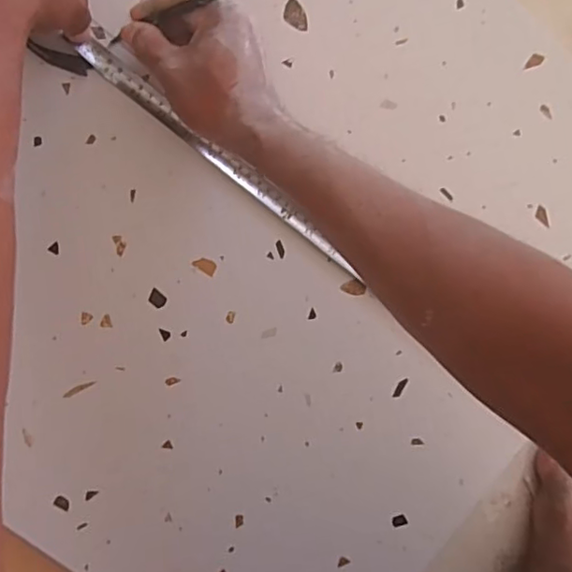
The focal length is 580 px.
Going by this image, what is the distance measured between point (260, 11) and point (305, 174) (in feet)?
0.573

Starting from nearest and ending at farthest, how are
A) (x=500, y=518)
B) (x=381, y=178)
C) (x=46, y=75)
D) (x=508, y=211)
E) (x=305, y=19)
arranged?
(x=381, y=178)
(x=46, y=75)
(x=305, y=19)
(x=508, y=211)
(x=500, y=518)

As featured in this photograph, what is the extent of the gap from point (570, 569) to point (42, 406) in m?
0.467

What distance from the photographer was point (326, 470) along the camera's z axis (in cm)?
52.5

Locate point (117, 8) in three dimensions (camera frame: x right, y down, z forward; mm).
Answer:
(-128, -211, 416)

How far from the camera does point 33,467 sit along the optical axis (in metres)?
0.458

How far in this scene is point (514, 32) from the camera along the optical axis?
49.8 cm

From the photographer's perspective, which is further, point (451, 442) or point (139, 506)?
point (451, 442)

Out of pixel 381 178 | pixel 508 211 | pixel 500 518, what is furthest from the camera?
pixel 500 518

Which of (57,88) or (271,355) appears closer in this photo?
(57,88)

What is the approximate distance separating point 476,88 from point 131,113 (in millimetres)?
288

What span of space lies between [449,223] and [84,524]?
0.371m

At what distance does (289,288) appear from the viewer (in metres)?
0.488

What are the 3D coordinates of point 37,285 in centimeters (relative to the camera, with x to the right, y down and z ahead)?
(-19.2, -0.1, 43.3)

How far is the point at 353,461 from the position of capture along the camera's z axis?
0.529 metres

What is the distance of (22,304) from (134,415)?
12.6cm

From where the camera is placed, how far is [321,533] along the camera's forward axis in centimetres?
53.3

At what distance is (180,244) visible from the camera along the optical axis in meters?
0.461

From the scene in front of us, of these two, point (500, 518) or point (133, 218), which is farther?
point (500, 518)

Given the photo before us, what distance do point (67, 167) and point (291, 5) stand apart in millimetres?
218

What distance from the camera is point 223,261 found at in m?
0.471

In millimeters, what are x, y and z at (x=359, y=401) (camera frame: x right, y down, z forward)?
(60, 96, 520)

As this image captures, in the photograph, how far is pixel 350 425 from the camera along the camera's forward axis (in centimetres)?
52.2
